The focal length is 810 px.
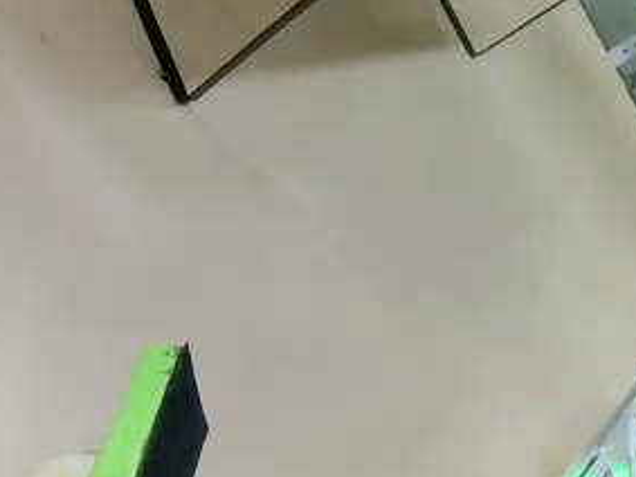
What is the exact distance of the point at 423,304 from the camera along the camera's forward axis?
24.62 inches

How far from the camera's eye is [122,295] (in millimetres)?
448

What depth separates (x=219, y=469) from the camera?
445 millimetres

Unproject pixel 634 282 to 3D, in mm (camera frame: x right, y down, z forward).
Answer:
(383, 58, 933)

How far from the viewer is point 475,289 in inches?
26.97

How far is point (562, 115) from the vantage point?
0.987m

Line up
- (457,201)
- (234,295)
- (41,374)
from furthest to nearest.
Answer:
(457,201), (234,295), (41,374)

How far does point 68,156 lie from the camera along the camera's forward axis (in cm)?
45.7

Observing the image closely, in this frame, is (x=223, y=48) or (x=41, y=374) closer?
(x=41, y=374)

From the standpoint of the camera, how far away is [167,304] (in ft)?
1.530

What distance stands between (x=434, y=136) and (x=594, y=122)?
425mm

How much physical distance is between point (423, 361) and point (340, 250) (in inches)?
4.16

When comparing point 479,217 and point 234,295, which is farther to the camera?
point 479,217

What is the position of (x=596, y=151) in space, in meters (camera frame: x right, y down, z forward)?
(0.366, -0.110, 1.018)

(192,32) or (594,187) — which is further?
(594,187)

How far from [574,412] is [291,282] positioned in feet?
1.093

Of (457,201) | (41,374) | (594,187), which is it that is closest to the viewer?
(41,374)

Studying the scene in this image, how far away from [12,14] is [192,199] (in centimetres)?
16.2

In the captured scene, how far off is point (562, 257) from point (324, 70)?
13.64 inches

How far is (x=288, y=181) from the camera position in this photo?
57.7cm

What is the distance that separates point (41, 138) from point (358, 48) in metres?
0.342

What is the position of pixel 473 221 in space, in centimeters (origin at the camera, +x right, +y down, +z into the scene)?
(14.0, -1.4, 72.5)

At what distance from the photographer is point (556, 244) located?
0.833 metres
